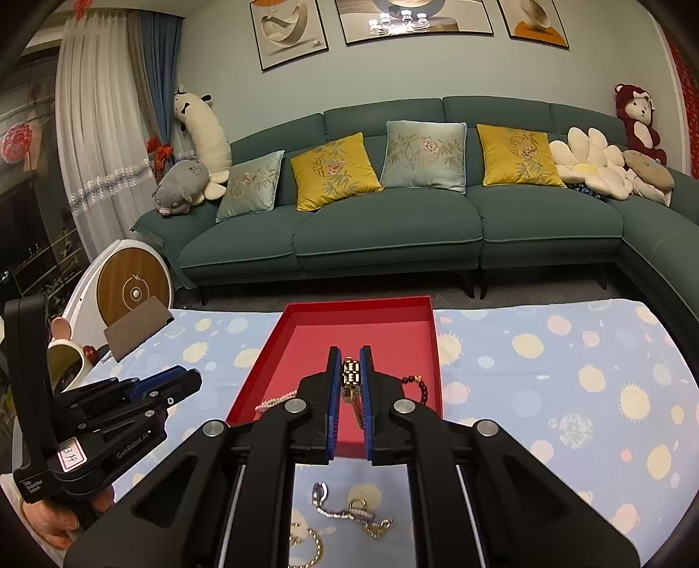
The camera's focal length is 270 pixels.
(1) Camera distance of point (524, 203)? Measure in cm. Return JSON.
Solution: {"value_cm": 82.8}
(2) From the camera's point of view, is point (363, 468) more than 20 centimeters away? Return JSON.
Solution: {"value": true}
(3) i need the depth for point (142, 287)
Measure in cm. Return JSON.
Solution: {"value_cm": 103.3}
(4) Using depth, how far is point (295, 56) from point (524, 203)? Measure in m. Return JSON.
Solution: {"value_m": 1.626}
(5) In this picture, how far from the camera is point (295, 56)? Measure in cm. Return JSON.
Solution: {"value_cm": 127.1}
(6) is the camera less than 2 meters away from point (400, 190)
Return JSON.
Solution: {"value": true}
